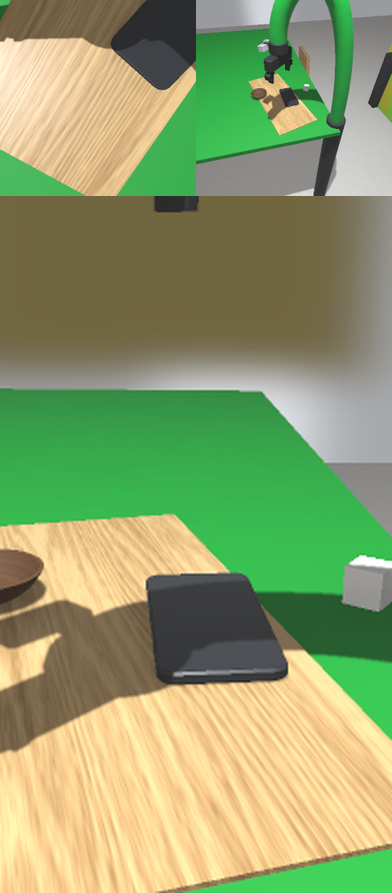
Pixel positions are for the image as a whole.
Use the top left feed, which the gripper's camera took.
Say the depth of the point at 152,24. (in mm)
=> Approx. 338 mm.
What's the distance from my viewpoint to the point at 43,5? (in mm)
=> Approx. 321 mm.
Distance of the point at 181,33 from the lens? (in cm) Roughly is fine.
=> Approx. 35 cm.
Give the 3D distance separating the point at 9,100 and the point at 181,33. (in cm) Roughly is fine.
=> Approx. 18 cm.
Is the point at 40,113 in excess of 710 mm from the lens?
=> No.
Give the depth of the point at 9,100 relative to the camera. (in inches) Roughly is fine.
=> Approx. 13 in.
